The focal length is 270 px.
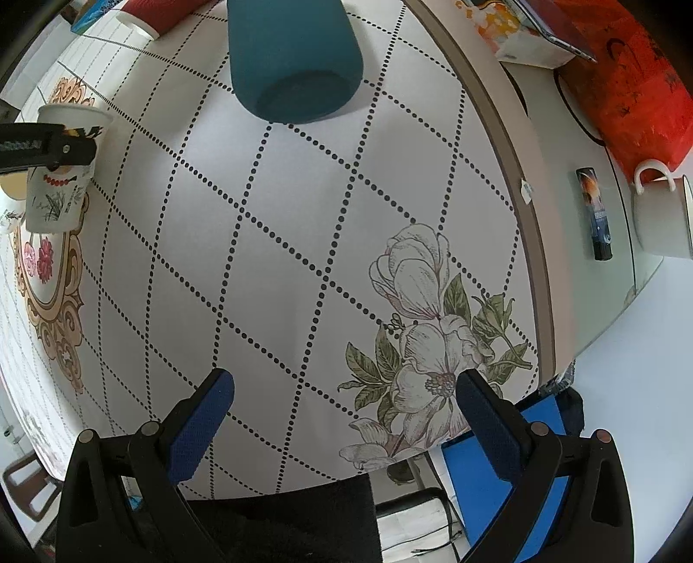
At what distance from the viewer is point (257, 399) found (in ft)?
0.603

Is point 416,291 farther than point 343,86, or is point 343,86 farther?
point 416,291

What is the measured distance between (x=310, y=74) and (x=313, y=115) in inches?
1.62

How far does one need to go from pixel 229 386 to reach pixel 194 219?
12.4cm

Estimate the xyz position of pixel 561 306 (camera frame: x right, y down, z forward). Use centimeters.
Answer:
(20.5, 1.3, 19.2)

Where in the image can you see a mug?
(658, 216)

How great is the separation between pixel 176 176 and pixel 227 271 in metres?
0.088

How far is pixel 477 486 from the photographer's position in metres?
0.471

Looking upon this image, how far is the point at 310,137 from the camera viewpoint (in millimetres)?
161

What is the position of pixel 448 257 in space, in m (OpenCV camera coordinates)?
(0.073, -0.025, 0.178)

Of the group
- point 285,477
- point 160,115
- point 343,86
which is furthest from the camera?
point 285,477

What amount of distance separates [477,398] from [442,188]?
5.67 inches

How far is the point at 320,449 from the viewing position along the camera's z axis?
19.4 cm

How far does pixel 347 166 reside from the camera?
16.5 centimetres

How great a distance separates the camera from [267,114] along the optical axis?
13.1cm

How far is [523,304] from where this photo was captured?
0.616ft

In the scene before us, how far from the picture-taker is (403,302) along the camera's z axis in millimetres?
181

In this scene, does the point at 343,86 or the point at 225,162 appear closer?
the point at 343,86
